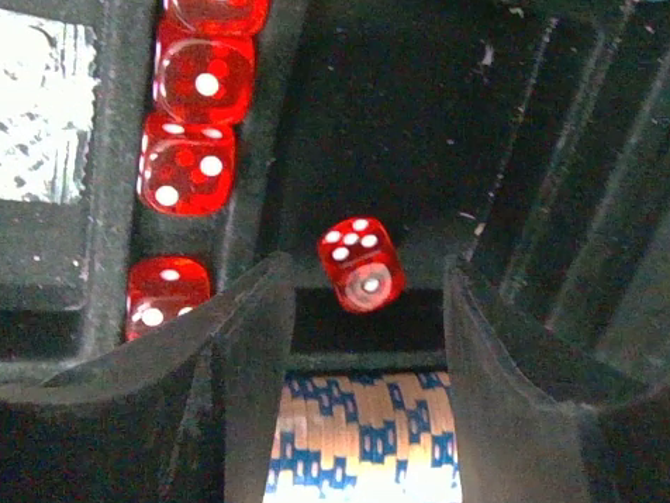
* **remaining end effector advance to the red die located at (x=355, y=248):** 0.7cm
